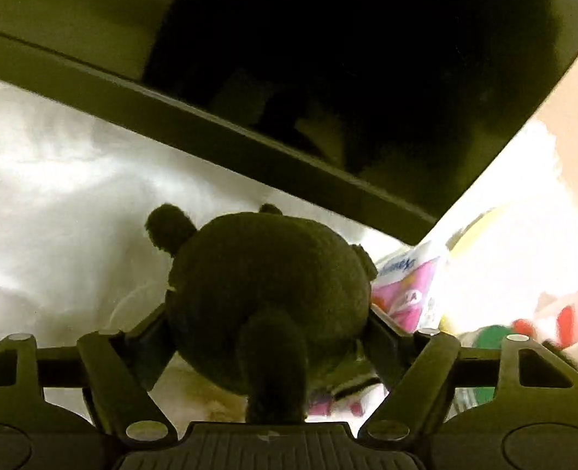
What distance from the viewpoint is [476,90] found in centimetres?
11.0

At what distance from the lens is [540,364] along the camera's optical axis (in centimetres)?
7.9

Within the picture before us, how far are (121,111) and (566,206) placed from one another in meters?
0.340

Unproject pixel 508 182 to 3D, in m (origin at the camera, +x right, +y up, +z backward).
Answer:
(0.144, 0.033, -0.239)

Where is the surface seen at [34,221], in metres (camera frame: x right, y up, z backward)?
(-0.105, 0.005, -0.146)

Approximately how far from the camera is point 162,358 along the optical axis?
0.112 m

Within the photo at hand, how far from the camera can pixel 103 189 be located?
165mm

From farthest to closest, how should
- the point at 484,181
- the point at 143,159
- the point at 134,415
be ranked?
1. the point at 484,181
2. the point at 143,159
3. the point at 134,415

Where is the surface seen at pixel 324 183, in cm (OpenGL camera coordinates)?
(1.2, 1.7, -13.5)

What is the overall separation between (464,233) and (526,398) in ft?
0.620

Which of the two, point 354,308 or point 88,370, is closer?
point 88,370

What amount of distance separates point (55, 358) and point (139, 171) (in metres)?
0.108

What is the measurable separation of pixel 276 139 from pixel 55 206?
0.103m

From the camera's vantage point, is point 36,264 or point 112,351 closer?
point 112,351

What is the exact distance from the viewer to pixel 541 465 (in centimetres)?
4.9

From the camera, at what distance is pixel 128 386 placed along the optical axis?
0.245 ft

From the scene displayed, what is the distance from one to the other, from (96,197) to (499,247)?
0.240 m

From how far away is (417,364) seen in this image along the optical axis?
0.084m

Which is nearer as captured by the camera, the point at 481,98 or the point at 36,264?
the point at 481,98

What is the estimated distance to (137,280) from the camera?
0.544ft

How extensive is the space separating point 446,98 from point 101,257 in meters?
0.142

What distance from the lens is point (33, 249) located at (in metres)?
0.138

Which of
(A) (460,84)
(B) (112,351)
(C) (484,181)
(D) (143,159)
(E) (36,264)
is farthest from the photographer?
(C) (484,181)
